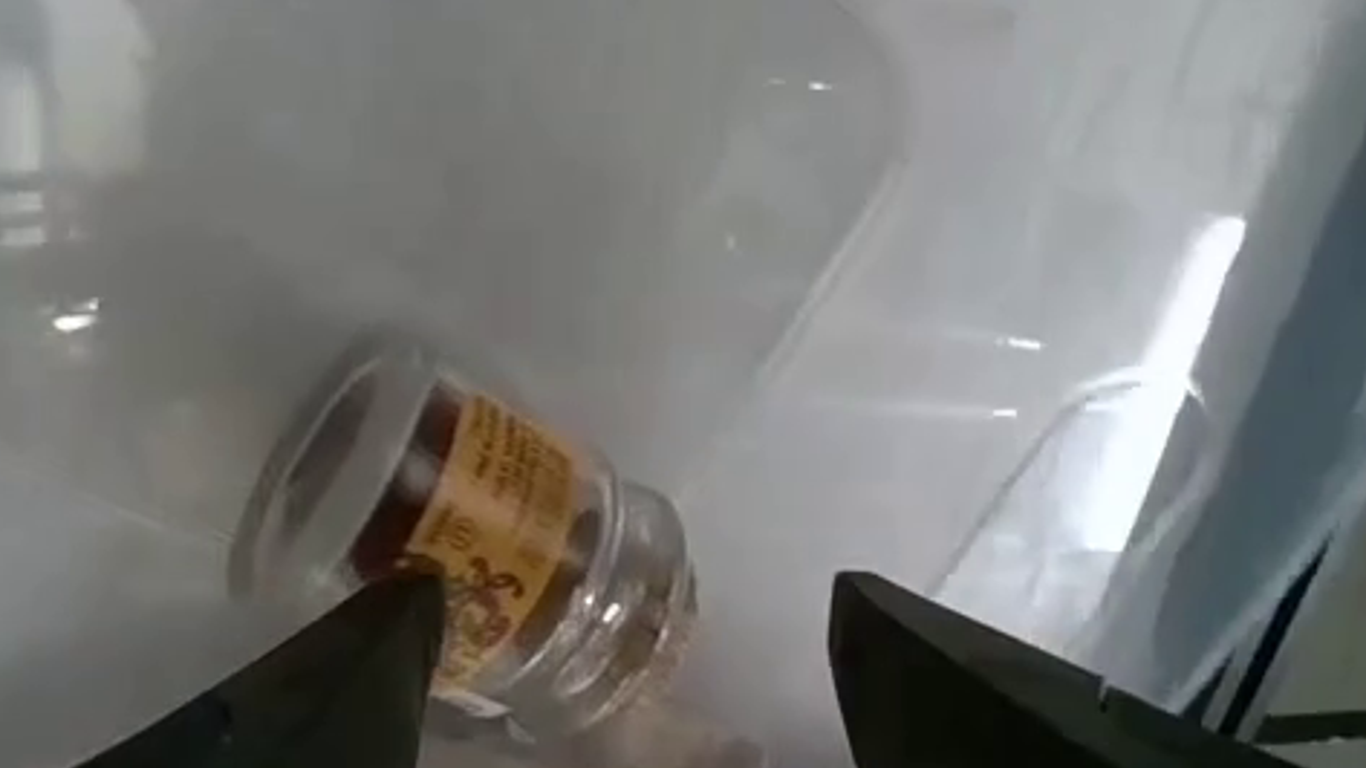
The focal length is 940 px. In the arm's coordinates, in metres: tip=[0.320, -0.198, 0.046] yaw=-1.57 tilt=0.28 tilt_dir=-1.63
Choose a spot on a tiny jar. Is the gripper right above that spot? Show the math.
Tiny jar: at (420, 477)
Going straight down, the gripper lands at: (601, 554)
Error right in the picture ≈ -0.023 m
Error up in the picture ≈ 0.014 m
Picture right, in the arm's axes = (cos(yaw), sin(yaw)) = (cos(-1.57), sin(-1.57)) = (0.001, -1.000)
Picture up, in the arm's axes = (-sin(yaw), cos(yaw)) = (1.000, 0.001)
Move = error right × picture right + error up × picture up = -0.023 × (0.001, -1.000) + 0.014 × (1.000, 0.001) = (0.014, 0.023) m
Target = tip + move = (0.320, -0.198) + (0.014, 0.023) = (0.334, -0.175) m
Length of the move = √(0.014² + 0.023²) = 0.027 m
Lined up (within 0.02 m)? 0.027 ≥ 0.02, so no
